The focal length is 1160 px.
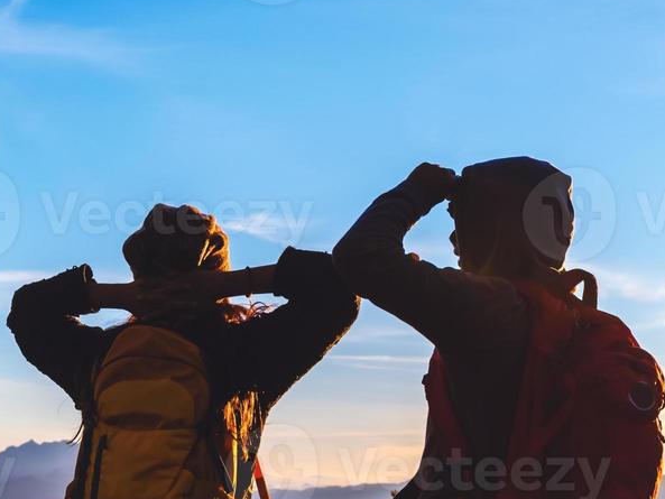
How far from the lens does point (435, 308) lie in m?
3.12

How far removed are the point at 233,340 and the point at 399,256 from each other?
0.81 m

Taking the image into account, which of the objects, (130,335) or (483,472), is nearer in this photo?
(483,472)

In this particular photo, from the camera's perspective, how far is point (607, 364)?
3.15 m

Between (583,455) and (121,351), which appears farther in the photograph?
(121,351)

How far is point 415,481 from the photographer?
3324mm

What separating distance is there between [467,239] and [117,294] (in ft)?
4.14

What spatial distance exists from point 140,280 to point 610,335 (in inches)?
62.8

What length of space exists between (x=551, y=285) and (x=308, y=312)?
0.78 m

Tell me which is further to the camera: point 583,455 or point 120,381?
point 120,381

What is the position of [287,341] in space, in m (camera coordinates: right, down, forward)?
(-0.14, 0.30, 3.71)

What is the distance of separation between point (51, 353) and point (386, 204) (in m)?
1.42

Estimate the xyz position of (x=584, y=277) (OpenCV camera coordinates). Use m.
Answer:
(0.76, 0.09, 3.48)

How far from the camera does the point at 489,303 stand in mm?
3176

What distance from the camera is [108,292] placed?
407 cm

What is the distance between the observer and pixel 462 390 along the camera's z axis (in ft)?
10.6

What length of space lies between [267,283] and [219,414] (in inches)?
17.6

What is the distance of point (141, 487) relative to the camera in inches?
137

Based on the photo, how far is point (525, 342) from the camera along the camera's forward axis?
3216 mm

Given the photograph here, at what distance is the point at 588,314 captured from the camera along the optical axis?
334 cm

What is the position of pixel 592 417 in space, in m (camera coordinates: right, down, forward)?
(0.70, 0.45, 3.10)
